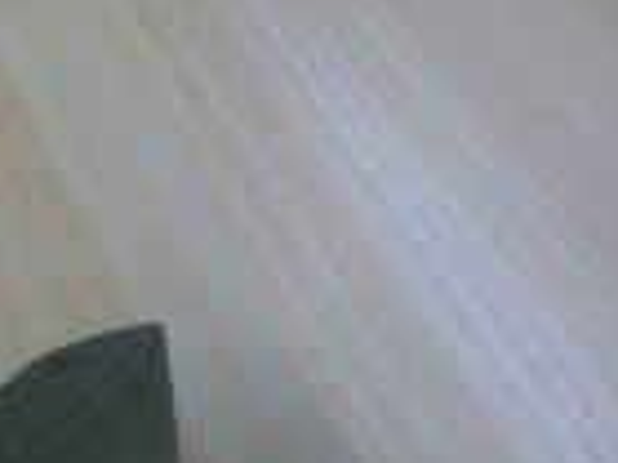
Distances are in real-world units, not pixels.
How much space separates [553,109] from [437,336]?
3.5cm

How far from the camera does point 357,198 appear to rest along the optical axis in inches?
4.78

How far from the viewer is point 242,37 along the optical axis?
139mm

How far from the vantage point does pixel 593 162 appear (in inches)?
4.62

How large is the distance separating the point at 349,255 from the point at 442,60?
0.032m

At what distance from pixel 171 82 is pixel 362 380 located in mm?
52

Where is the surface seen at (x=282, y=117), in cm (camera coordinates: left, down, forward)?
(0.3, -1.4, 13.0)

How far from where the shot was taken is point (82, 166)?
132mm

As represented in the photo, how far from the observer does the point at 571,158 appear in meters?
0.118

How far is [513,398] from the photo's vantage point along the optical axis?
0.338 feet

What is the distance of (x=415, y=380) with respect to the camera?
0.107m

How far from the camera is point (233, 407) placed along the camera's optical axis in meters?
0.109

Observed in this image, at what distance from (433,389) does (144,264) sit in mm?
39

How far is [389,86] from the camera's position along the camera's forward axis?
130mm

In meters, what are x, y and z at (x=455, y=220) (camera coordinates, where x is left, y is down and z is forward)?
(-0.018, -0.001, 0.117)

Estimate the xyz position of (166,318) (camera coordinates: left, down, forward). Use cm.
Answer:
(1.6, 1.0, 11.7)
